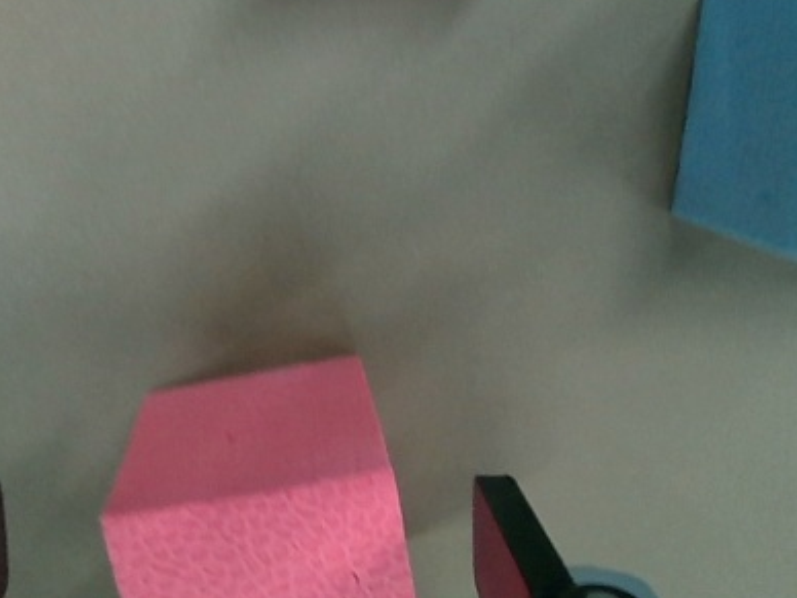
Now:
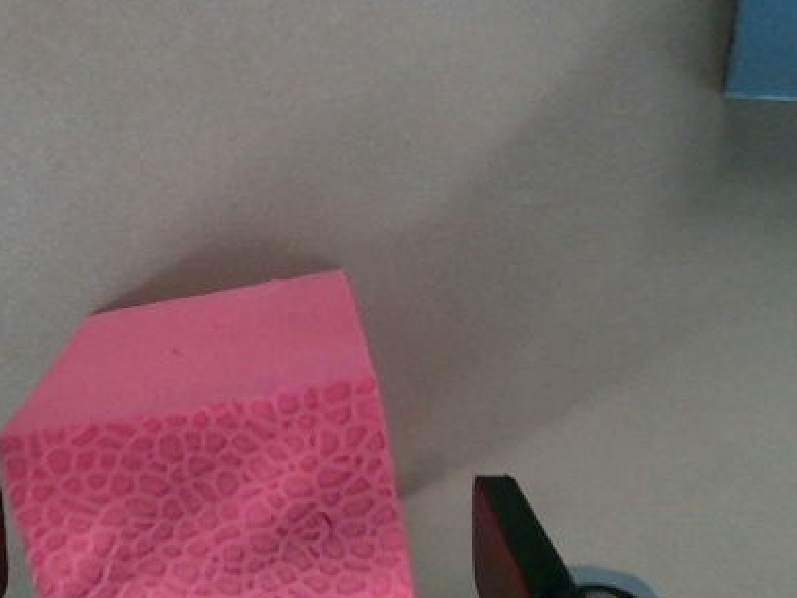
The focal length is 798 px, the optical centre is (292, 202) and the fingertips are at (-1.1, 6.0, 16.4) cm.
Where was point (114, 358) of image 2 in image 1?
[182, 440]
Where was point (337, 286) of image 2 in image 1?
[356, 376]
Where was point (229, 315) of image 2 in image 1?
[269, 400]
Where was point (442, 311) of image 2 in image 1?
[441, 387]
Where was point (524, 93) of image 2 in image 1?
[508, 212]
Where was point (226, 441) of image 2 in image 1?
[279, 519]
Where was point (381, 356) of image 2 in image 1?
[390, 424]
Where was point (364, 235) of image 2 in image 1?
[377, 327]
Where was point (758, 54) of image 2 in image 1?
[695, 188]
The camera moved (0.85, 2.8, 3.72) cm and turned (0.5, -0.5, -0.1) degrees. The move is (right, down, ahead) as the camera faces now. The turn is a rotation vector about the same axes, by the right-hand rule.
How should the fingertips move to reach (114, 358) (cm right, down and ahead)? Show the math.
In image 1: (182, 440)
Lens distortion: small
Corrected for the turn = (182, 440) rotated by (-0.5, 0.5, 0.1) degrees = (188, 447)
Shift in y = 447 - 358 = 89 px
Pixels from centre = 447 - 202 = 245 px
Depth = (focal length × move down - pixels from centre × move ahead) / shift = (798 × 2.8 - 245 × 3.72) / 89 = (2234.4 - 911.4) / 89 = 1323 / 89 = 14.9 cm
Right of the camera = (x - centre x) × depth / focal length = (114 - 292) × 14.9 / 798 = -3.3 cm
Down from the camera = (y - centre y) × depth / focal length = (358 - 202) × 14.9 / 798 = 2.9 cm
From the fingertips = (right, down, depth) - fingertips = (-3.3, 2.9, 14.9) - (-1.1, 6.0, 16.4) = (-2.2, -3.1, -1.5) cm
If I closed now, would that point be between the fingertips? no
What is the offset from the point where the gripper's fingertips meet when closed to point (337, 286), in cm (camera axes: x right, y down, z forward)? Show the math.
In image 1: (356, 376)
Lens distortion: small
Corrected for the turn = (356, 376) rotated by (-0.5, 0.5, 0.1) degrees = (363, 384)
Shift in y = 384 - 286 = 98 px
Pixels from centre = 384 - 202 = 182 px
Depth = (focal length × move down - pixels from centre × move ahead) / shift = (798 × 2.8 - 182 × 3.72) / 98 = (2234.4 - 677.04) / 98 = 1557.36 / 98 = 15.9 cm
Right of the camera = (x - centre x) × depth / focal length = (337 - 292) × 15.9 / 798 = 0.9 cm
Down from the camera = (y - centre y) × depth / focal length = (286 - 202) × 15.9 / 798 = 1.7 cm
From the fingertips = (right, down, depth) - fingertips = (0.9, 1.7, 15.9) - (-1.1, 6.0, 16.4) = (2.0, -4.3, -0.5) cm
If I closed now, would that point be between the fingertips? no
